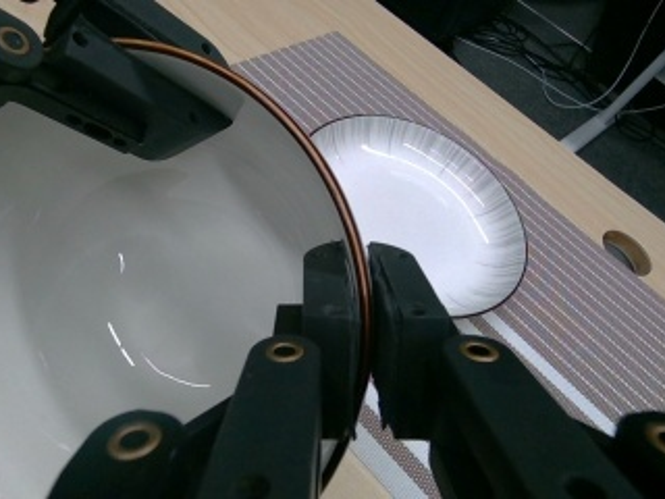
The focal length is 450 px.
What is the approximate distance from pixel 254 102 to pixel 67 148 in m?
0.051

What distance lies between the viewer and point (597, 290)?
15.02 inches

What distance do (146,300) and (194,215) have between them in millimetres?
33

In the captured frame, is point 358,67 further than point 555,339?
Yes

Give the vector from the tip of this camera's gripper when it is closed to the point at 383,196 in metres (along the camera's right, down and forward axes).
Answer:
(0.035, -0.048, 0.245)

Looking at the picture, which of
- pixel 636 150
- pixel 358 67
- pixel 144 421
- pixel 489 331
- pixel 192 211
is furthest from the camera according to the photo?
pixel 636 150

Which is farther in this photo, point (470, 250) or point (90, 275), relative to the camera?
point (470, 250)

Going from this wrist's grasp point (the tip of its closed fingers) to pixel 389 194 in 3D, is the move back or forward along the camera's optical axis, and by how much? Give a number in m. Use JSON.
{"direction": "forward", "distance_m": 0.248}

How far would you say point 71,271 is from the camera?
12.5 cm

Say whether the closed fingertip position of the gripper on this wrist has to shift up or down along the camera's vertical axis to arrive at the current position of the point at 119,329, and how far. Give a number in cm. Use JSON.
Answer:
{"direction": "down", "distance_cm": 1.8}

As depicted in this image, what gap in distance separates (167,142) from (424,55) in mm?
483

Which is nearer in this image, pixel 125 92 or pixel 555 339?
pixel 125 92

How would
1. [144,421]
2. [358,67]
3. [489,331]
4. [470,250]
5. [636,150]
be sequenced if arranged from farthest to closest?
[636,150] > [358,67] > [470,250] > [489,331] > [144,421]

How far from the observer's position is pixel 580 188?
46.0cm

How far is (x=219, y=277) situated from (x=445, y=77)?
1.476 feet

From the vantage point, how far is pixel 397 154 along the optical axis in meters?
0.383

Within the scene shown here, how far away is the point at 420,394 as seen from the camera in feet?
0.229

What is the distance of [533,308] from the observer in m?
0.349

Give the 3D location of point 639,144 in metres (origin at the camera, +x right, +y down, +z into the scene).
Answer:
(1.286, -0.442, 1.937)

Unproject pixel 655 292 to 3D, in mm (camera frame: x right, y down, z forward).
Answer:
(282, 37, 404)

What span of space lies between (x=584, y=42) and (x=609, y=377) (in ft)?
7.413

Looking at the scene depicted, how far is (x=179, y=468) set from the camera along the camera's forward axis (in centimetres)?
5.2

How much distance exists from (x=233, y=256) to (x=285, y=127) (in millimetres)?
49

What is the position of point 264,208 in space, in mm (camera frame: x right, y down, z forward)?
(-17, -10, 110)

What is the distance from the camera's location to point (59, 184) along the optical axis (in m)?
0.111

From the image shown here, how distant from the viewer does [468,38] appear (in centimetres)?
199.2

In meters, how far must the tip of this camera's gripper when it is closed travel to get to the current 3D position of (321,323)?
0.045
